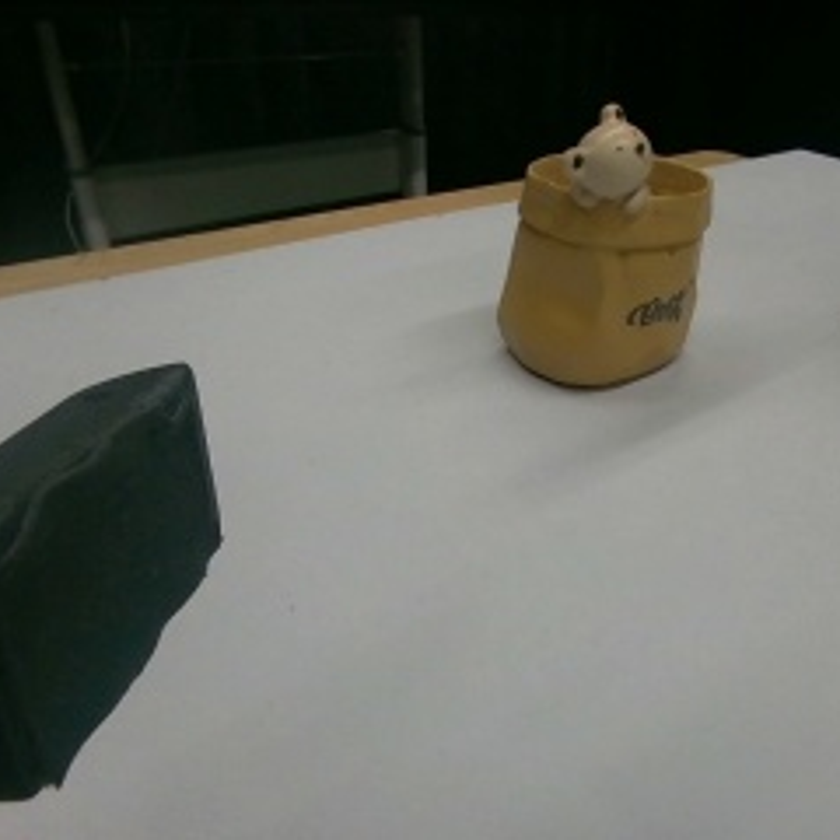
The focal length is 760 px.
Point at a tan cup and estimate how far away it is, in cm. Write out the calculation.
Location: (603, 278)
Endpoints: (511, 255), (694, 287)
Apparent span = √((694 - 511)² + (287 - 255)²) = 186 px
Real span ≈ 7.5 cm
Distance from the camera = focal length · real span / apparent span = 760 · 7.5 / 186 = 30.6 cm
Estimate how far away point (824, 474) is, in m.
0.27
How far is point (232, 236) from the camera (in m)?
0.49
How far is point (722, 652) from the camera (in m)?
0.20
